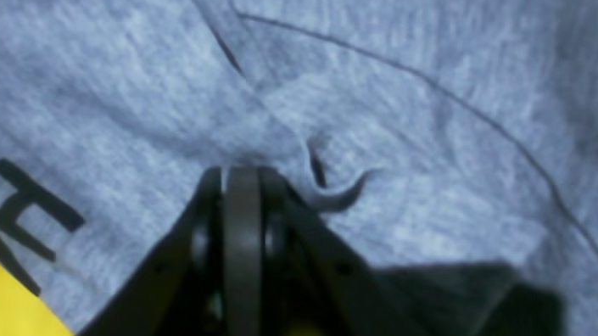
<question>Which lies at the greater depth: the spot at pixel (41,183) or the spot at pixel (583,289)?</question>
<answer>The spot at pixel (41,183)</answer>
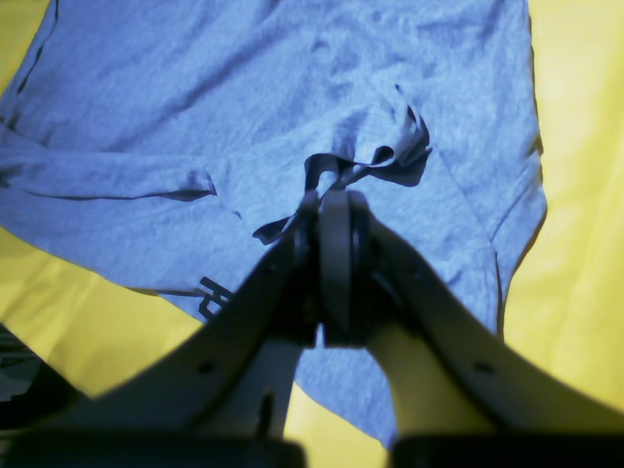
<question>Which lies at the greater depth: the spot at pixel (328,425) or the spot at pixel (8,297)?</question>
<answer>The spot at pixel (8,297)</answer>
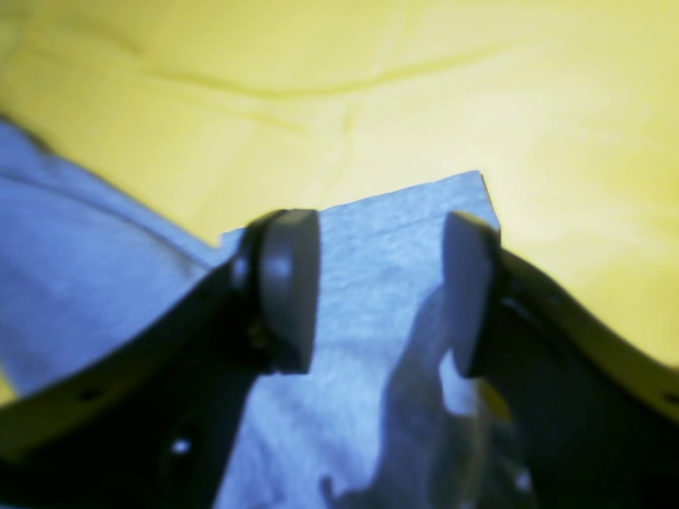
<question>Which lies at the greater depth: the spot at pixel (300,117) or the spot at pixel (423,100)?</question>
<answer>The spot at pixel (300,117)</answer>
